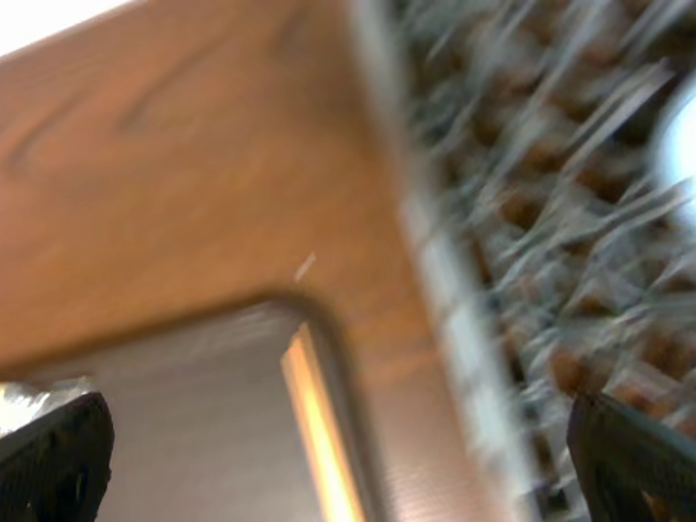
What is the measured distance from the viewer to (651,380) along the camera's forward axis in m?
0.283

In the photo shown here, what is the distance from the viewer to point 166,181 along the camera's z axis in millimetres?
353

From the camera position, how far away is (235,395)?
0.320 metres

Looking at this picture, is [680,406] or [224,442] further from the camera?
[224,442]

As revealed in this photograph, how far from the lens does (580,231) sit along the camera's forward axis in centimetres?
29.2

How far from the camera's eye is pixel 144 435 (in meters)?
0.325

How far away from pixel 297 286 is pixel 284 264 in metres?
0.018

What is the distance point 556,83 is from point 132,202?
31.4 cm

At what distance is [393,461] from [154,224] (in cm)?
24.0

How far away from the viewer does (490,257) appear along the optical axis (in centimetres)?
30.2

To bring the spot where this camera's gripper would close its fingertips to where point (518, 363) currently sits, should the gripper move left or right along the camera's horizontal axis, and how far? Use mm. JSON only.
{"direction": "right", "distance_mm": 107}

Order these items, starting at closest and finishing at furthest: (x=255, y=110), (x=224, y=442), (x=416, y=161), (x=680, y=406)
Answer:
(x=416, y=161), (x=680, y=406), (x=224, y=442), (x=255, y=110)

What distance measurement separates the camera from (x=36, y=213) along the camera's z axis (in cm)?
36.3

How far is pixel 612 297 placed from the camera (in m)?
0.285

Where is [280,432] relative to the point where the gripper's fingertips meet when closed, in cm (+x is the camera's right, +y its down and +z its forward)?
(-4.1, 8.0, 21.7)

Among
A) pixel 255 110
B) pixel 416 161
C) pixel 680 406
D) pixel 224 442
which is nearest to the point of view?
pixel 416 161

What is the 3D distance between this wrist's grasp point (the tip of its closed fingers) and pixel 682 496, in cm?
5.8

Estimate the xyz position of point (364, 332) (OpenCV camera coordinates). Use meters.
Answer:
(0.011, 0.048, 0.317)

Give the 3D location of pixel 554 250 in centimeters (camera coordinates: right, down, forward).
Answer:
(12.7, -0.7, 29.4)

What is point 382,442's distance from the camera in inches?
12.02

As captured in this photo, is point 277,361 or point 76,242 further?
point 76,242

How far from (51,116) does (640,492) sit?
44.4 cm

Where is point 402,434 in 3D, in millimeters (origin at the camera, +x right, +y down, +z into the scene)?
(35, 112, 305)

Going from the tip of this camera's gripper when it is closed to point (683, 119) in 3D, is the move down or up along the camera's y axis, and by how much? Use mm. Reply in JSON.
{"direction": "up", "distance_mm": 103}

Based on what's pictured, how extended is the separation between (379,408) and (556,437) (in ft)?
0.347

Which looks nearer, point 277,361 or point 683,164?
point 683,164

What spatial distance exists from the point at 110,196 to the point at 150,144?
0.051 meters
